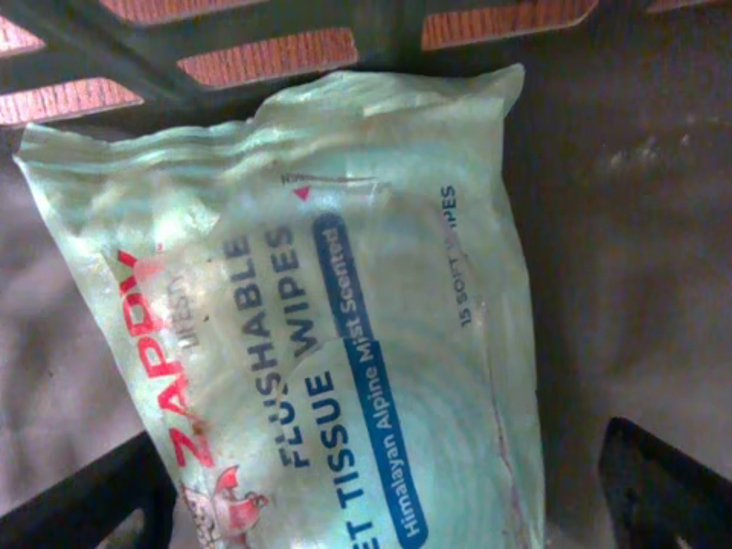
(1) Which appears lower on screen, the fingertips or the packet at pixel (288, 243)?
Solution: The fingertips.
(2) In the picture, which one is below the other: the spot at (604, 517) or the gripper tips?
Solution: The spot at (604, 517).
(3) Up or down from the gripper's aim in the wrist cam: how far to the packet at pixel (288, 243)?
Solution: Up by 4.6 cm.
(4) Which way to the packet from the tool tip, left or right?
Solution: Left.
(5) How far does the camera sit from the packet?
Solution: 6.9 cm.
